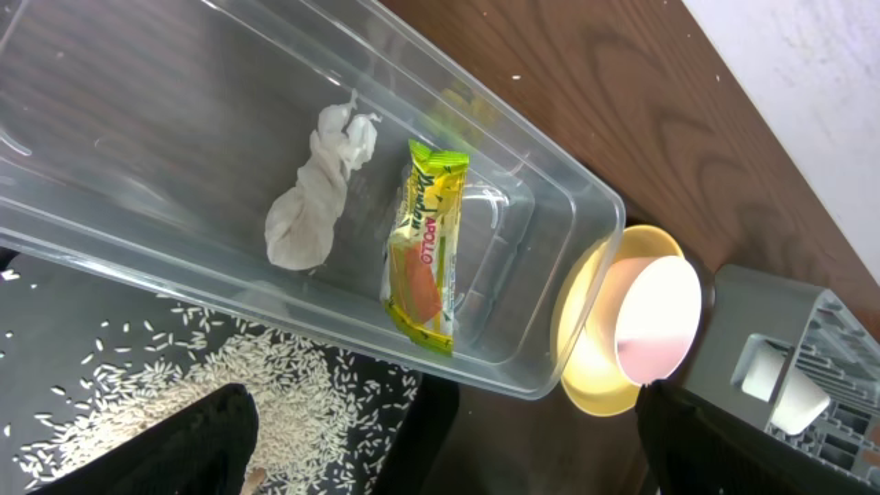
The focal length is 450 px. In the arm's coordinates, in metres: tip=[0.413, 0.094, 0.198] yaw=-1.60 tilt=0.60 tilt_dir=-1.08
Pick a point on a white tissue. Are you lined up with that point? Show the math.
White tissue: pixel (307, 208)
Spot straight below the gripper: (277, 261)
Error right in the image ≈ 0.017 m
Error up in the image ≈ 0.029 m
Image right, in the arm's axes = (cos(yaw), sin(yaw)) = (cos(-1.60), sin(-1.60)) = (-0.029, -1.000)
Image up, in the arm's axes = (-sin(yaw), cos(yaw)) = (1.000, -0.029)
Move = error right × image right + error up × image up = 0.017 × (-0.029, -1.000) + 0.029 × (1.000, -0.029) = (0.029, -0.018) m
New position = tip + move = (0.413, 0.094) + (0.029, -0.018) = (0.442, 0.076) m
Distance to move = √(0.029² + (-0.018)²) = 0.034 m
Lined up (within 0.02 m)? 0.034 ≥ 0.02, so no
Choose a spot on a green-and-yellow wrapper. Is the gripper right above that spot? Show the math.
Green-and-yellow wrapper: pixel (422, 241)
Spot straight below the gripper: (277, 261)
Error right in the image ≈ 0.077 m
Error up in the image ≈ 0.009 m
Image right, in the arm's axes = (cos(yaw), sin(yaw)) = (cos(-1.60), sin(-1.60)) = (-0.029, -1.000)
Image up, in the arm's axes = (-sin(yaw), cos(yaw)) = (1.000, -0.029)
Move = error right × image right + error up × image up = 0.077 × (-0.029, -1.000) + 0.009 × (1.000, -0.029) = (0.007, -0.077) m
New position = tip + move = (0.413, 0.094) + (0.007, -0.077) = (0.420, 0.017) m
Distance to move = √(0.007² + (-0.077)²) = 0.077 m
Lined up (within 0.02 m)? 0.077 ≥ 0.02, so no
